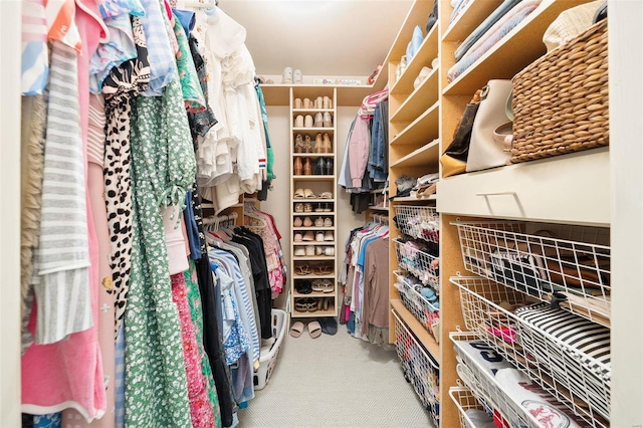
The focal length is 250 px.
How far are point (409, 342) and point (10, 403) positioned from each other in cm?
155

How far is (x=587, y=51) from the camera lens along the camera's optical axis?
432 millimetres

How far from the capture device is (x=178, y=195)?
63cm

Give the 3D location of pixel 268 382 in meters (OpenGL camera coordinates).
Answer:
(-0.33, -1.06, -1.58)

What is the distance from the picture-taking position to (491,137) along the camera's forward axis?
28.1 inches

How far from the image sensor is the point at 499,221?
961mm

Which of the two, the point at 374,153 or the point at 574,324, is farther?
the point at 374,153

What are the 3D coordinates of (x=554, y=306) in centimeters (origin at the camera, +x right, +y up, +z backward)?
(57, -23, -62)

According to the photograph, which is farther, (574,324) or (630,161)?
(574,324)

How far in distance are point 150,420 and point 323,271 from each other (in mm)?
1794

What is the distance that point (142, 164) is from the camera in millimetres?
621

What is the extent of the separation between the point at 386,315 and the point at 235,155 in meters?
1.40

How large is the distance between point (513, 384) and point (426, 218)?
71cm

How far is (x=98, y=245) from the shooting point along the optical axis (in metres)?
0.52

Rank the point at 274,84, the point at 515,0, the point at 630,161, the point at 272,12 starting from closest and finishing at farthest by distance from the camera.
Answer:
the point at 630,161, the point at 515,0, the point at 272,12, the point at 274,84

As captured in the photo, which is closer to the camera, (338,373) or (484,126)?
(484,126)

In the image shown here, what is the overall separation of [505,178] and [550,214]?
0.15 meters

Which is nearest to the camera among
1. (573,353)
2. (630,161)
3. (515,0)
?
(630,161)

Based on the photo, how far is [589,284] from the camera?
1.97ft

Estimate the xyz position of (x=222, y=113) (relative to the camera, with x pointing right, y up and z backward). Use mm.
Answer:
(-418, 427, -1061)

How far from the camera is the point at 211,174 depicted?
39.1 inches

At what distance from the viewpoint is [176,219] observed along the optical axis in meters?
0.68

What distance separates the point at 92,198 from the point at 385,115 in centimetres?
178
